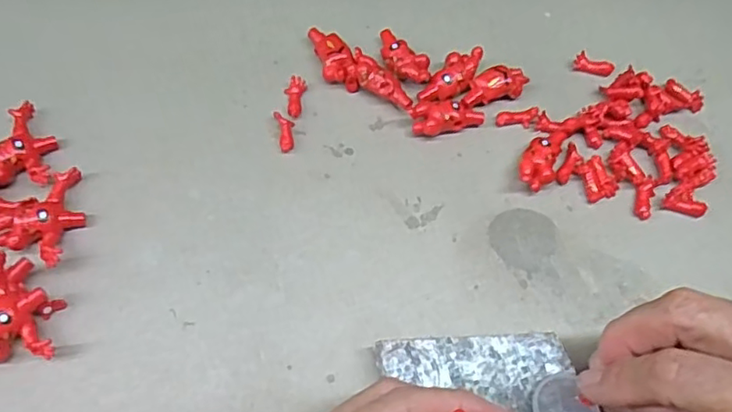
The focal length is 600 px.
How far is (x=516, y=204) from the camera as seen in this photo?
0.312 m

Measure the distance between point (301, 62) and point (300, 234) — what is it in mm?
105

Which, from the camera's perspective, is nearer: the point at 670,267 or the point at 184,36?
the point at 670,267

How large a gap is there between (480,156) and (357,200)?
0.235 ft

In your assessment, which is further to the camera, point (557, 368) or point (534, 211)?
point (534, 211)

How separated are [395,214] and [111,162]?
0.484 feet

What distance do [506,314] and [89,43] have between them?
27.5 cm

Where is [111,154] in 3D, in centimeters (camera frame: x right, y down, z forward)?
(-13.2, -2.7, 31.3)

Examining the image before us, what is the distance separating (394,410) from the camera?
208 millimetres

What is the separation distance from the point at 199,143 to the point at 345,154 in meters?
0.076

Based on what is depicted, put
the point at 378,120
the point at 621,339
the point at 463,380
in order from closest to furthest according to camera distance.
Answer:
1. the point at 621,339
2. the point at 463,380
3. the point at 378,120

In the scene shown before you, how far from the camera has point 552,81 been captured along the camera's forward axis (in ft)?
1.136

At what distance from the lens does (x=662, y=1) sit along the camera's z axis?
1.261 feet

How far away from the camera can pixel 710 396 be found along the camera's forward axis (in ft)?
0.630

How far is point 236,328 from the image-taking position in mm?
274

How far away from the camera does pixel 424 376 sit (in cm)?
25.7

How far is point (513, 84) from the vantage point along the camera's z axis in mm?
330

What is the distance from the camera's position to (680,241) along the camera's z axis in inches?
12.04

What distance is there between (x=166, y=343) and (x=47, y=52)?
19.0 centimetres

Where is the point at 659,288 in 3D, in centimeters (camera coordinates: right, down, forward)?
(14.5, 4.1, 29.7)

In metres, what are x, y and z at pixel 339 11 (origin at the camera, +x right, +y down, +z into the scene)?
(-0.016, -0.117, 0.362)

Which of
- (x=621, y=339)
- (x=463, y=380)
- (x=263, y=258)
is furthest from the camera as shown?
(x=263, y=258)

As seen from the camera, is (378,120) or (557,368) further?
(378,120)
